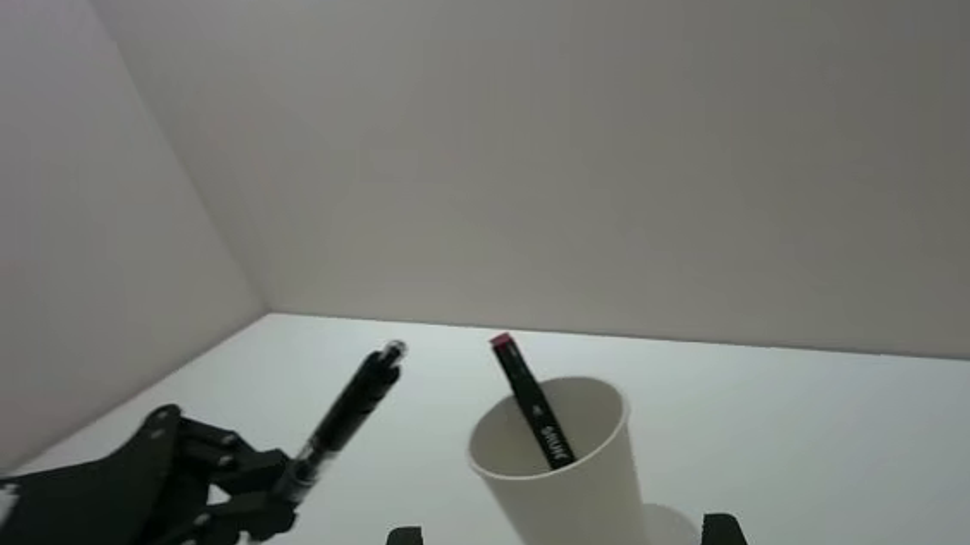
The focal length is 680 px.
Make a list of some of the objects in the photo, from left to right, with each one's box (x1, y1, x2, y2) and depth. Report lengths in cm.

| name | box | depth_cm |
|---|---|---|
| black marker | [272, 342, 406, 505] | 20.1 |
| black marker | [490, 334, 576, 469] | 38.3 |

